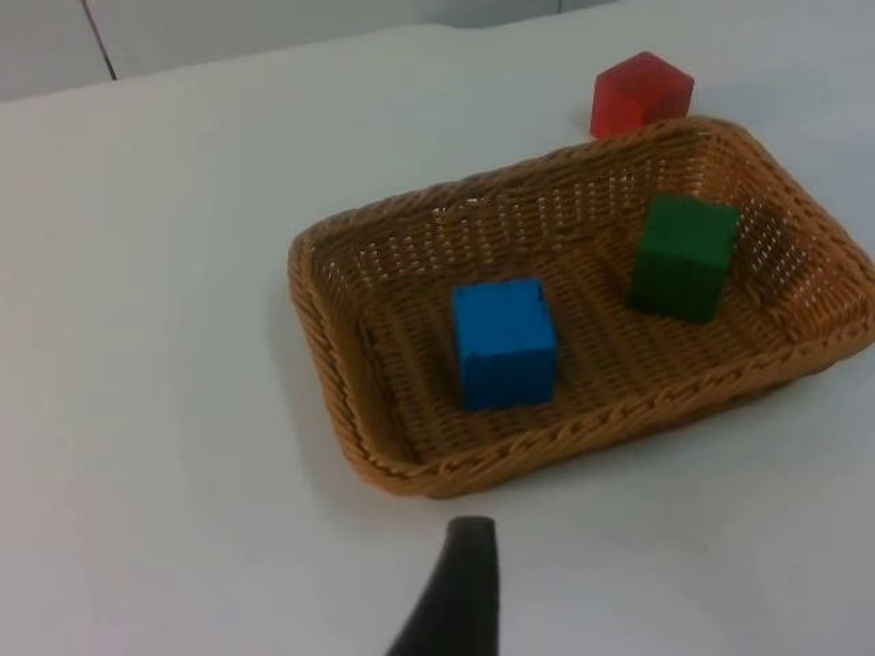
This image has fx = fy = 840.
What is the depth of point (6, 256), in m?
0.577
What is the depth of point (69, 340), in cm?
52.5
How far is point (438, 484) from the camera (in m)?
0.378
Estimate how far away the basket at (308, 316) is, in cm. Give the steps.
Real size ≈ 29.4 cm
Edge pixels: (320, 383), (812, 199)
Size in pixels = sqrt((812 - 320)^2 + (383 - 199)^2) = 525 px
Depth = focal length * real size / size in pixels = 840 * 29.4 / 525 = 47.0 cm
